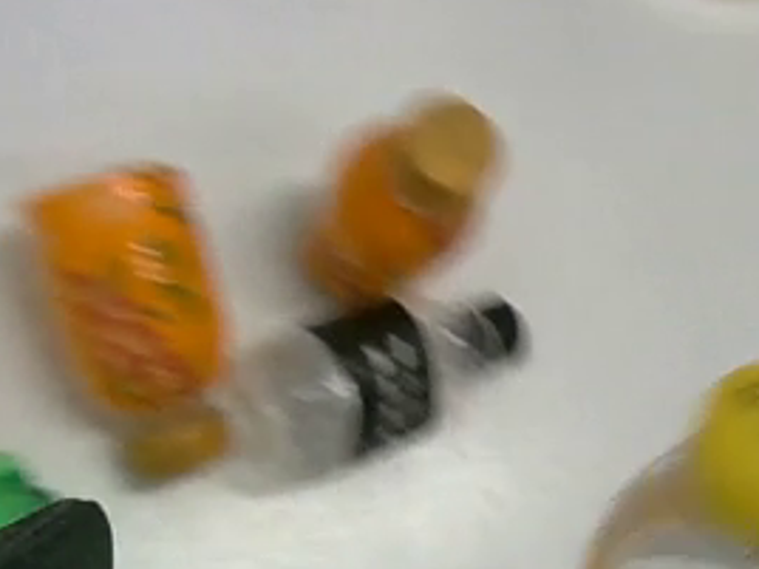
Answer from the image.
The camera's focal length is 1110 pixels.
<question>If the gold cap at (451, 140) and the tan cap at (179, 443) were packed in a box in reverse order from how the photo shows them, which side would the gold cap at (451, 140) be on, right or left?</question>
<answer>left</answer>
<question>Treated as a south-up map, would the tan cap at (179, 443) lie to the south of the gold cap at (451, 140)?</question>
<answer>no</answer>
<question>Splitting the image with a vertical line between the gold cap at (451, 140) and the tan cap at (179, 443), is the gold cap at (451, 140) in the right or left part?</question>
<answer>right</answer>
